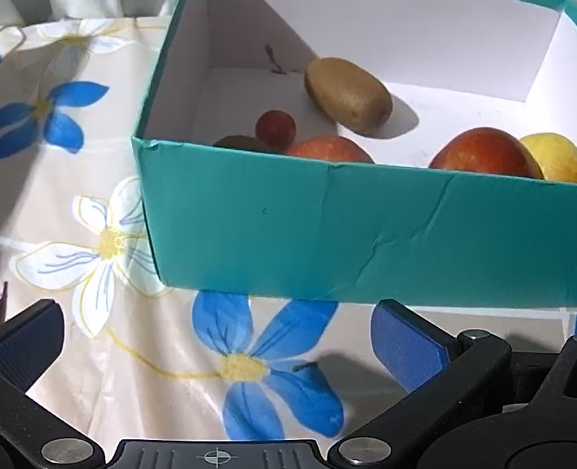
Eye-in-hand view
sensor-to-teal box at pixel column 349, row 230 distance (cm) = 22.1
the flowered worktop at pixel column 93, row 156 z-depth (cm) = 32.2
distance camera to the kiwi at pixel column 347, row 103 (cm) = 33.4
depth margin the spot at column 131, row 168 over the spot at column 426, row 345 (cm) = 21.1
the flowered worktop at pixel column 93, row 156 → the teal box at pixel column 349, row 230 length (cm) = 19.5
the spot at column 292, row 366 distance to camera (cm) = 25.3
